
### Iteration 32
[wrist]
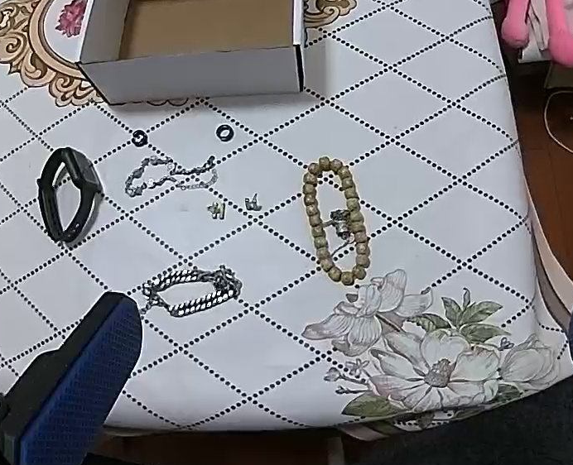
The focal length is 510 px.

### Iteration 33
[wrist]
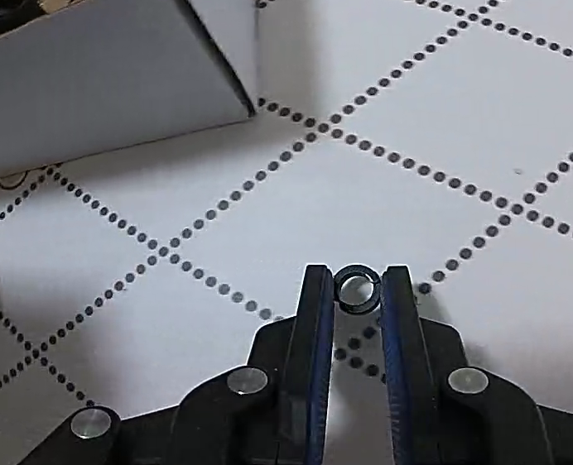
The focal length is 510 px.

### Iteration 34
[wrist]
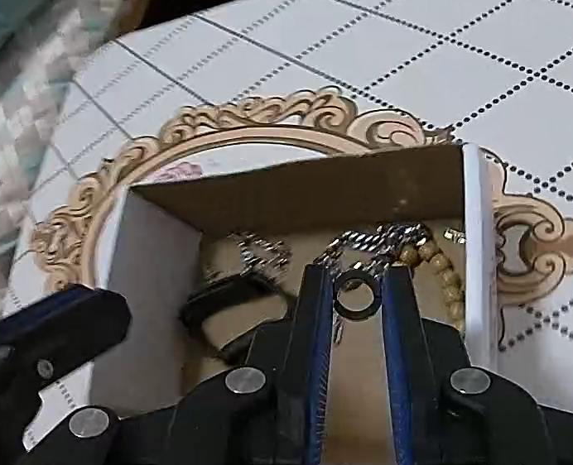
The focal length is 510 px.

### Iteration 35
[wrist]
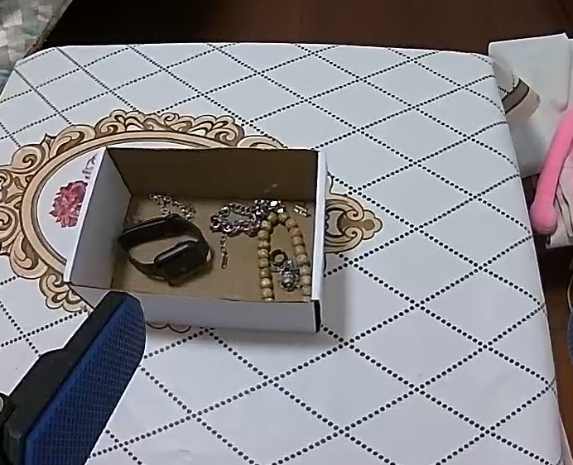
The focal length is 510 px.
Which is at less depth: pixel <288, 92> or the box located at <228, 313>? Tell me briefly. The box located at <228, 313> is closest.
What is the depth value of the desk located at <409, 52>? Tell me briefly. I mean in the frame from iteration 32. About 0.415 meters from the camera.
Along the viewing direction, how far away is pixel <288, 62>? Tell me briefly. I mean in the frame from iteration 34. Roughly 0.336 meters.
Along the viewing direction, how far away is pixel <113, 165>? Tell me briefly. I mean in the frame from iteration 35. Looks like 0.407 meters.
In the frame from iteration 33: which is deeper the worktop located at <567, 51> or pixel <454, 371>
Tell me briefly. The worktop located at <567, 51>, by depth.
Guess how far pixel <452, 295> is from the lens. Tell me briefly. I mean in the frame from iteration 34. 0.226 meters from the camera.
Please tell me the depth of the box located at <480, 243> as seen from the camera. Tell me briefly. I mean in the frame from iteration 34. The camera is 0.166 meters from the box located at <480, 243>.
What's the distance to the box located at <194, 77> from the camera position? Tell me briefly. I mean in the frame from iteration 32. 0.384 meters or so.
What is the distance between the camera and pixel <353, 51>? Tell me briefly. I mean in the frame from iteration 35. Roughly 0.521 meters.
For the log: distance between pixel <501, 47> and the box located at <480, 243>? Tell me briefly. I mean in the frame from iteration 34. About 0.159 meters, straight-line.
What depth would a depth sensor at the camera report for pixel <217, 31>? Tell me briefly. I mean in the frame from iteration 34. 0.386 meters or so.
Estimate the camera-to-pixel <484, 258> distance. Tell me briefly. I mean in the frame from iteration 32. Estimated at 0.369 meters.
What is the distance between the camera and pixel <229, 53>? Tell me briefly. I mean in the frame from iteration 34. Around 0.369 meters.
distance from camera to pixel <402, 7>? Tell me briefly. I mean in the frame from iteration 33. Roughly 0.157 meters from the viewpoint.
